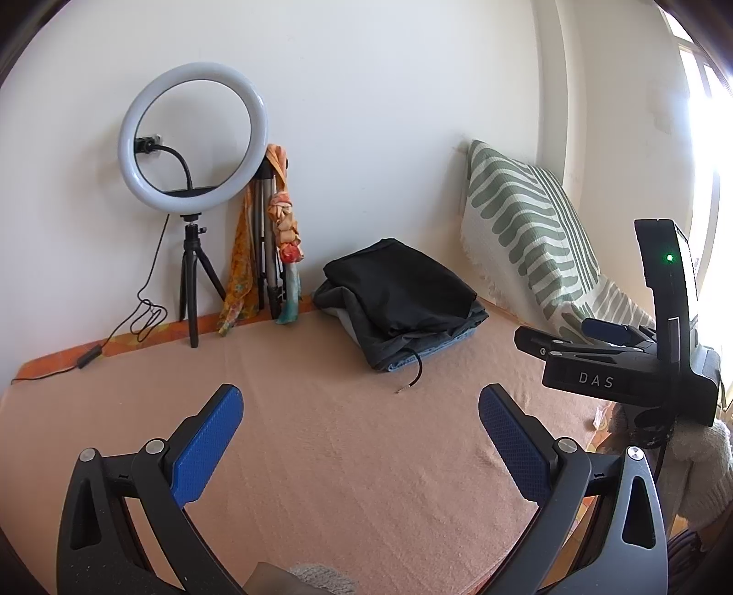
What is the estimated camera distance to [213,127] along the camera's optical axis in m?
0.379

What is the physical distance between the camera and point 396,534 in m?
0.195

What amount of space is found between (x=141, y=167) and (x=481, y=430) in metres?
0.667

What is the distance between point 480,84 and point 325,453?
3.305ft

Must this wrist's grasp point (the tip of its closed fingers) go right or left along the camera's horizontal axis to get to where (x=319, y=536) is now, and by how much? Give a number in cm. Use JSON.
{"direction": "left", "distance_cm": 3.8}

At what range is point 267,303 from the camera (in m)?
0.566

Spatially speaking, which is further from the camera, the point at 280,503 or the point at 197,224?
the point at 197,224

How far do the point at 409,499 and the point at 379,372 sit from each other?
20.5cm

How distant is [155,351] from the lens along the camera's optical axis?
398mm

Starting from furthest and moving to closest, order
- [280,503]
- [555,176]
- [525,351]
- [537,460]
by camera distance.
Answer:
1. [555,176]
2. [280,503]
3. [525,351]
4. [537,460]

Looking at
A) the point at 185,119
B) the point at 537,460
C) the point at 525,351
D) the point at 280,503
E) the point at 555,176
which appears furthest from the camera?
the point at 555,176

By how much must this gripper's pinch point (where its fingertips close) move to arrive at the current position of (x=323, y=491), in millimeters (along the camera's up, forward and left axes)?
(-155, 106, 38)

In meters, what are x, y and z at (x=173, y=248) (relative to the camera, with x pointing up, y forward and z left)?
(0.102, 0.437, 0.352)

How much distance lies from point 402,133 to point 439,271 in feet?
1.212

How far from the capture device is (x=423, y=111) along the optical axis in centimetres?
58.5

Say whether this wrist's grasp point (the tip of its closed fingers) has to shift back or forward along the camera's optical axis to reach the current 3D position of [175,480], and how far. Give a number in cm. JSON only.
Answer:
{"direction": "back", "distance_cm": 7.9}

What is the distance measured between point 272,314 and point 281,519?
14.81 inches

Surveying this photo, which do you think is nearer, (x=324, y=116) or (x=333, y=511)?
(x=333, y=511)

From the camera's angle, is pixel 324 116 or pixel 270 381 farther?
pixel 324 116

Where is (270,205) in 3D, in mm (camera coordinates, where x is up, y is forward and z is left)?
(159, 425, 148)

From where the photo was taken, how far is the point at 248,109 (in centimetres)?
33.5

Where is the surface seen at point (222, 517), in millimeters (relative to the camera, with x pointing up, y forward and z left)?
(-208, 188, 134)

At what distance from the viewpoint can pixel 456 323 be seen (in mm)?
412

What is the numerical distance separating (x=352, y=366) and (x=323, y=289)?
0.599 feet

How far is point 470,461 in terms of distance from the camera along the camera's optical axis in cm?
27.3

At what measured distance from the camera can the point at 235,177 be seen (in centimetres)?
38.8

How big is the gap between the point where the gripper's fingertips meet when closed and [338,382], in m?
0.273
